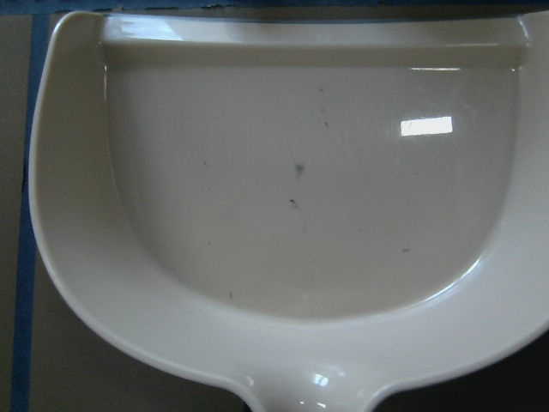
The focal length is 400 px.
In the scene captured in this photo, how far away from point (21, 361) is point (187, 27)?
0.195 meters

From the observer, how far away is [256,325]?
0.629 ft

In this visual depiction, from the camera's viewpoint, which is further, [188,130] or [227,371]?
[188,130]

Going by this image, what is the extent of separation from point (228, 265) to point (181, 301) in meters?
0.029

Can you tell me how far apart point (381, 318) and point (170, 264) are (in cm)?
10.8

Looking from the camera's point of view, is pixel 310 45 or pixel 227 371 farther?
pixel 310 45

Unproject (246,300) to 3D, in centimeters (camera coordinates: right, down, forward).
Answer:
(-1.4, 4.6, 19.9)

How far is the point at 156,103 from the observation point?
0.687ft

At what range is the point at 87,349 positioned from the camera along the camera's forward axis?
205 millimetres

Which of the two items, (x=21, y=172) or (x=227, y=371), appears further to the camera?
(x=21, y=172)

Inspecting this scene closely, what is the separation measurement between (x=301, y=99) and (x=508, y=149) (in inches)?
4.18

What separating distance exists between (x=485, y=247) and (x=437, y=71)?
0.091 m

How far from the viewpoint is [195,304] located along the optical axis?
0.196 metres

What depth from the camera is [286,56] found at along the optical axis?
207mm

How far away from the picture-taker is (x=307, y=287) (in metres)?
0.198

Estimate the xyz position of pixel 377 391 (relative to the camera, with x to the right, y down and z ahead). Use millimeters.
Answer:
(41, 73, 159)

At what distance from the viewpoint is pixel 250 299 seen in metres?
0.199

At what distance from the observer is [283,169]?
0.203 m

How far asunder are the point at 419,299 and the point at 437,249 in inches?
1.02

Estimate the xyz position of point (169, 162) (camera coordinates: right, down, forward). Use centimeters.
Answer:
(-5.5, -2.4, 20.7)

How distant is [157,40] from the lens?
0.211m
